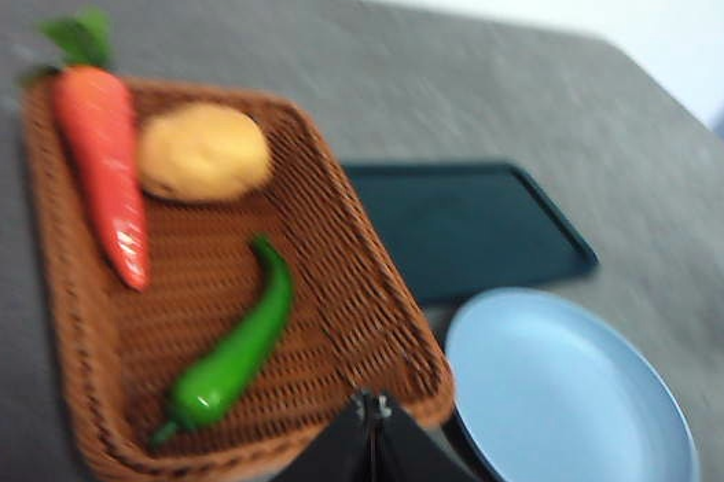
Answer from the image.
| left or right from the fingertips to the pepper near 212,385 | left |
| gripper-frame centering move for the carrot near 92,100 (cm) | left: 16.5 and up: 4.5 |
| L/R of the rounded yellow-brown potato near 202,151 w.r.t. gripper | left |
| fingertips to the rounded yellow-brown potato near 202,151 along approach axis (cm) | 28.5 |
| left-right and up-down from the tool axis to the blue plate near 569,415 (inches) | right: 5.6 and down: 6.9 |
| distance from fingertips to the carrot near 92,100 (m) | 0.318 |
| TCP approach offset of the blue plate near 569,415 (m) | 0.280 |
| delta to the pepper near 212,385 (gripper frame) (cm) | left: 8.1, down: 8.5 and forward: 16.2 |
